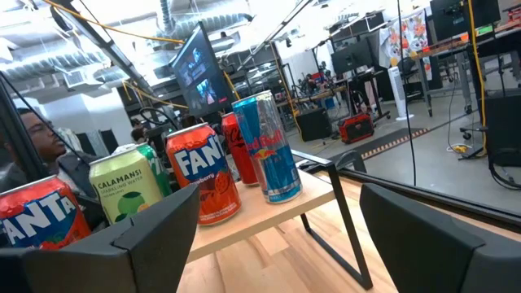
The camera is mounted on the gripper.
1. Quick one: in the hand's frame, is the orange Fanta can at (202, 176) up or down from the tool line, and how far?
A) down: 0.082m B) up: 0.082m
A)
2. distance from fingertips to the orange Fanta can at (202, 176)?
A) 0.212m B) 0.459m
A)
